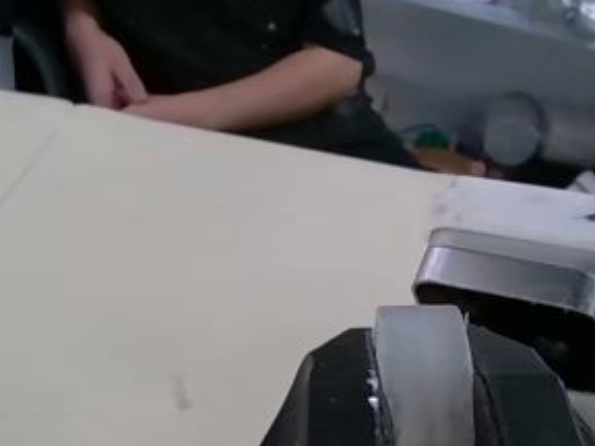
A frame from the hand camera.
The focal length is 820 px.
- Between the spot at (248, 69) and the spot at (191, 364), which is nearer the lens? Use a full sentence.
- Between the spot at (191, 364) and the spot at (248, 69), the lens is nearest to the spot at (191, 364).
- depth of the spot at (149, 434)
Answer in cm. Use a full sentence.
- The range from the camera to the spot at (149, 434) is 38.5 centimetres.
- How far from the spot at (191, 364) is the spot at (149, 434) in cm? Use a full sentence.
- Measured in 3D, the distance from the spot at (149, 434) to the spot at (191, 364) is 6.0 centimetres.
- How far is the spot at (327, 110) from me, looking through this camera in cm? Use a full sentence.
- In this image, the depth of the spot at (327, 110) is roughly 110.3 centimetres.
